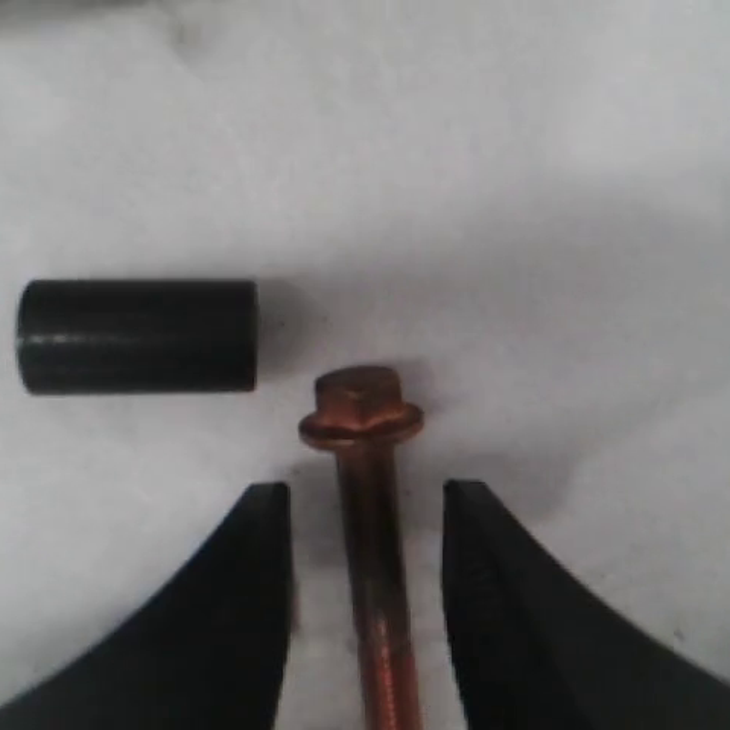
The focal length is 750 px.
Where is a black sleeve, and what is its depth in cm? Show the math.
Location: (137, 336)
Opposite edges: (15, 337), (257, 337)
Size in pixels = 257 - 15 = 242 px
Real size ≈ 3.8 cm
Distance from the camera = focal length · real size / size in pixels = 750 · 3.8 / 242 = 11.8 cm
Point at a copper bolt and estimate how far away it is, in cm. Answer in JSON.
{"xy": [365, 533], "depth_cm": 13.2}
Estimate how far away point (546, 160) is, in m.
0.141
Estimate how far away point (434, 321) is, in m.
0.143
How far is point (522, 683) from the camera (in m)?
0.073
